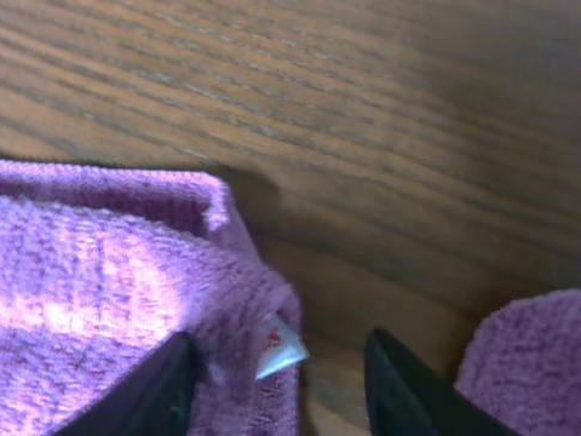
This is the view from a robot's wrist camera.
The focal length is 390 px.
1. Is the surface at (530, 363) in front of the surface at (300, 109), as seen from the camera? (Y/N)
Y
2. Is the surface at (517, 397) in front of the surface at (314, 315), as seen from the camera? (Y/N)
Y
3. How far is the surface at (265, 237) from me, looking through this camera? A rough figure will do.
Roughly 5 inches
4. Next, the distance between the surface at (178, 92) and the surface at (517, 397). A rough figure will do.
Roughly 5 inches
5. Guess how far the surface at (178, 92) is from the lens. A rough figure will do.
Roughly 5 inches
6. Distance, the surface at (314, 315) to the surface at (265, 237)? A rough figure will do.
Roughly 1 inch
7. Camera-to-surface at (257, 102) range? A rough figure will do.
Roughly 5 inches
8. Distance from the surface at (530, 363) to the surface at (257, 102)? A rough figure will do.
Roughly 4 inches
